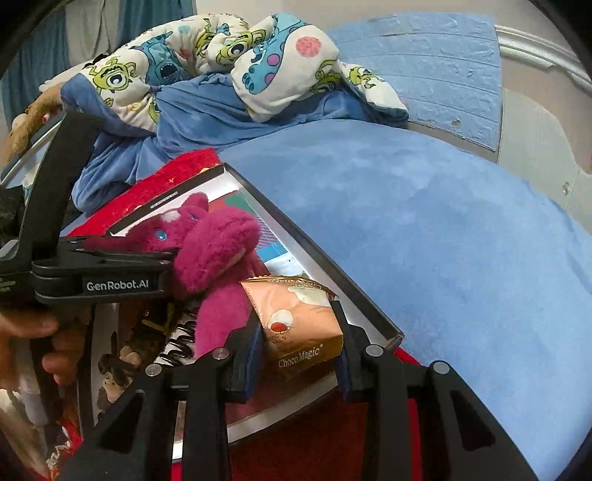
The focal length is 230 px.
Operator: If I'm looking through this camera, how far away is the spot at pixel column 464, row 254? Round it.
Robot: 17 cm.
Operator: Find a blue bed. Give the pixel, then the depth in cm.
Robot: column 425, row 229, 20 cm
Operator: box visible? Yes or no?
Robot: Yes.
